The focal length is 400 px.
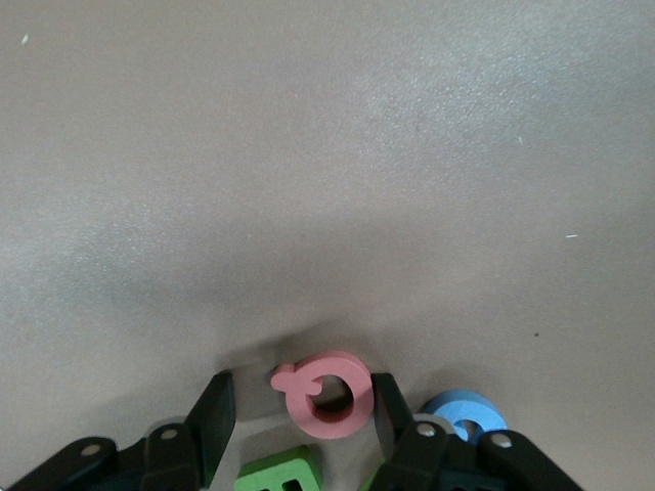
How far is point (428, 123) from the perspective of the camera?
13.8 cm

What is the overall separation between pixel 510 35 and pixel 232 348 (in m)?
0.150

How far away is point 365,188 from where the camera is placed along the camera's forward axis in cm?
14.2

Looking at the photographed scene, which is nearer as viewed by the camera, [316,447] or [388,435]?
[388,435]

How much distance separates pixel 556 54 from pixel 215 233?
135mm

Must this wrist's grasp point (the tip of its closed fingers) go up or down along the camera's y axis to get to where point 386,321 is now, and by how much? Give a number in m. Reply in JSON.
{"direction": "up", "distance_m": 0.032}

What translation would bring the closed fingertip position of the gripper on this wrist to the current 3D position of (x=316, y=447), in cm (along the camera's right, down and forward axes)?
(0.6, 2.0, -0.6)

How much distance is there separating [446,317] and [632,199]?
78 mm

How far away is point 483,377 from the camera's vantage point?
15.1 centimetres

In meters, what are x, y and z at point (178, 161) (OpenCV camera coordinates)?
(-0.055, -0.031, 0.143)

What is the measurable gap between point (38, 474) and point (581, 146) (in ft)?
0.617

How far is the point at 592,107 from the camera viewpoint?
0.136 m

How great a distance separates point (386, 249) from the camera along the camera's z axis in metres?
0.145

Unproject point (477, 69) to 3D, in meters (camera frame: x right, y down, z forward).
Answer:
(0.051, -0.061, 0.135)

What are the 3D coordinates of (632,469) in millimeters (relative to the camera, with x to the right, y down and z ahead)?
(118, 87, 154)

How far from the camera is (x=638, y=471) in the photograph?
0.504 feet

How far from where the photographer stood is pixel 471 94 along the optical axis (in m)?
0.137

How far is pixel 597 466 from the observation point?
0.505 ft

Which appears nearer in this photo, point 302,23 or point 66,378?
point 302,23

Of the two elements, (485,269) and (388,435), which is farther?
(485,269)

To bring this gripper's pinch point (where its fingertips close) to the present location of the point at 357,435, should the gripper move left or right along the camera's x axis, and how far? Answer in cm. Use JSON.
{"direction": "right", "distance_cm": 2.2}

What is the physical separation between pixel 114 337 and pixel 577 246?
0.583 ft

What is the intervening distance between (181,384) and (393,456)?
94 millimetres

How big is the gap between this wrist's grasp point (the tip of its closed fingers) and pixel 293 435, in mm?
17

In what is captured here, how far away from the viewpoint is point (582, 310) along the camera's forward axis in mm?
146
